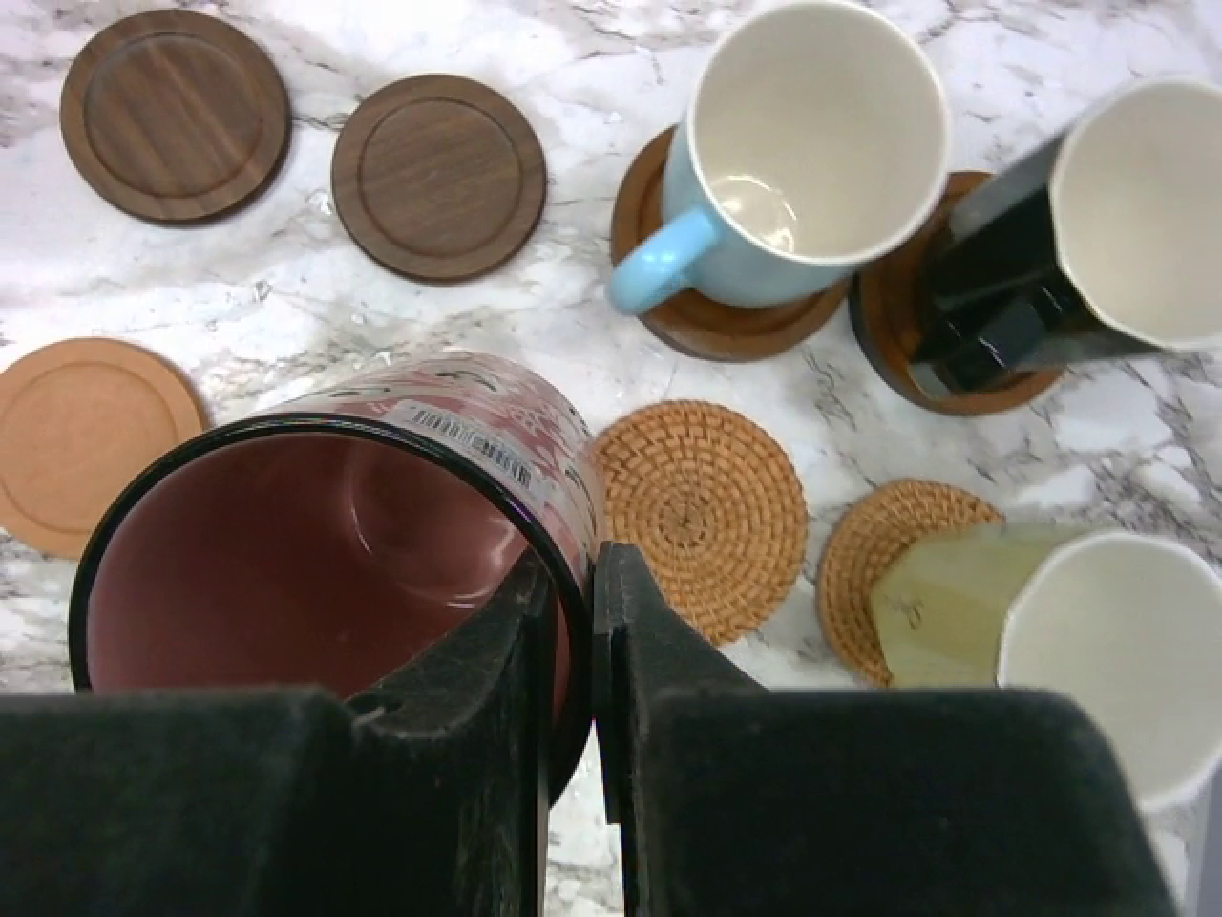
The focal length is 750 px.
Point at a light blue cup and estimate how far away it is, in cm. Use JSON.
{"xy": [808, 157], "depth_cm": 29.4}
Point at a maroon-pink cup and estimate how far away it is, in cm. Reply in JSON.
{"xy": [316, 539], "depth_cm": 18.5}
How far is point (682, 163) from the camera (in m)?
0.233
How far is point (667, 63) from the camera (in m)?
0.335
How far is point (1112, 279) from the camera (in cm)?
23.6
